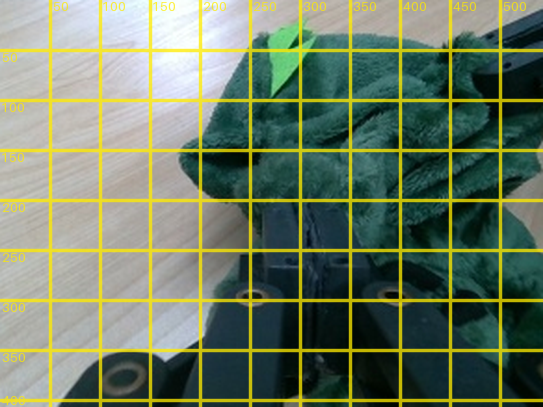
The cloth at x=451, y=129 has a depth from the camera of 136 mm.
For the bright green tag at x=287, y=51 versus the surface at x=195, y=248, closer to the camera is the bright green tag at x=287, y=51.
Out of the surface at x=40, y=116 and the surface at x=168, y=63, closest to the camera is the surface at x=40, y=116.
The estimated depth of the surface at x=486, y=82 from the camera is 145 mm.
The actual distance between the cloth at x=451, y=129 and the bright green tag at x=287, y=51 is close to 69 mm.
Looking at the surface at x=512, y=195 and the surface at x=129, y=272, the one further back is the surface at x=512, y=195.
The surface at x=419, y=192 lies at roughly 159 mm from the camera.
